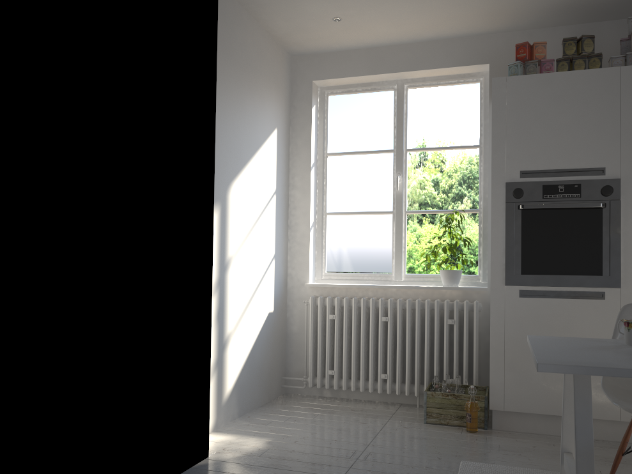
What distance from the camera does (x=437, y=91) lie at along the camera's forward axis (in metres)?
12.5

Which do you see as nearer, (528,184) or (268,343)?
(528,184)

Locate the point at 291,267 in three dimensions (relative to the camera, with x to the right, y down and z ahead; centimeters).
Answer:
(-19, 24, 430)

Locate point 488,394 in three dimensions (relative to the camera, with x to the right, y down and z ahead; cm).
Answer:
(108, 99, 352)

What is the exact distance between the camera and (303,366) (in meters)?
4.21

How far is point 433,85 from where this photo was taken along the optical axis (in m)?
4.22

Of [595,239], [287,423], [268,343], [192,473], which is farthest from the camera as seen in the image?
[268,343]

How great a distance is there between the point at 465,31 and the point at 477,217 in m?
8.84

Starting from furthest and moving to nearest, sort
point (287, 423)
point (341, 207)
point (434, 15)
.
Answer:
point (341, 207), point (434, 15), point (287, 423)

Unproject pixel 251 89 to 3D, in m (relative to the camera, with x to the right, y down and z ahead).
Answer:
(-0.42, -0.96, 3.72)

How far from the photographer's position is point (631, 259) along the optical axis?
3.11 metres

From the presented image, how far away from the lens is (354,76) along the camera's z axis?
424cm

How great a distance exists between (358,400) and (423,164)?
29.6 feet

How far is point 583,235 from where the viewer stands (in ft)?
10.5

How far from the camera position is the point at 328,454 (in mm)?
2812

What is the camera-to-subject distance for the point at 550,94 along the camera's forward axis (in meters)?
3.31

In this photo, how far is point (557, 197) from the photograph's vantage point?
3248 mm

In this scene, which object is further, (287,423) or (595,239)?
(287,423)

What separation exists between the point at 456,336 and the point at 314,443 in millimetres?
1270

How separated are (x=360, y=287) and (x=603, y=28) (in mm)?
2346

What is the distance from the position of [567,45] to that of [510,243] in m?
1.21

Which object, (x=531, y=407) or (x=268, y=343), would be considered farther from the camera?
(x=268, y=343)

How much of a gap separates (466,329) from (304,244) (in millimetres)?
1337
